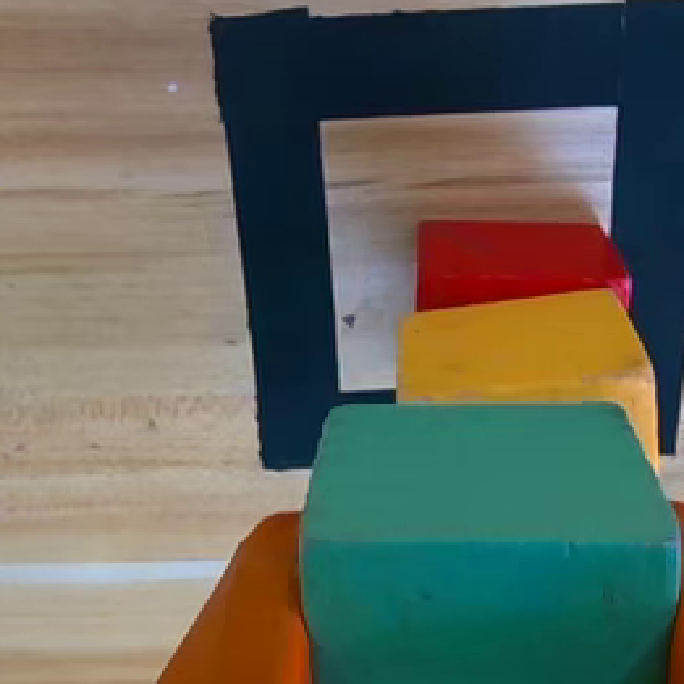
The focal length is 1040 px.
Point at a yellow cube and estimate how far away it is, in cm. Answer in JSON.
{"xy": [567, 347], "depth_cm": 17.0}
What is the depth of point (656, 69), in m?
0.210
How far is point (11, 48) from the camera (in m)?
0.209
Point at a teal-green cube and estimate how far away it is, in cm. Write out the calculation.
Pixel: (494, 546)
Opposite edges: (305, 609), (674, 609)
Span in pixels = 674 - 305 = 369 px
Real span ≈ 4.1 cm
Distance from the camera = focal length * real span / span in pixels = 1040 * 4.1 / 369 = 11.6 cm
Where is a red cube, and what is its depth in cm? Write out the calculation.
Pixel: (475, 263)
Opposite edges: (418, 266), (625, 266)
Span in pixels = 625 - 418 = 207 px
Real span ≈ 4.0 cm
Distance from the camera = focal length * real span / span in pixels = 1040 * 4.0 / 207 = 20.1 cm
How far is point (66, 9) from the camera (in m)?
0.205
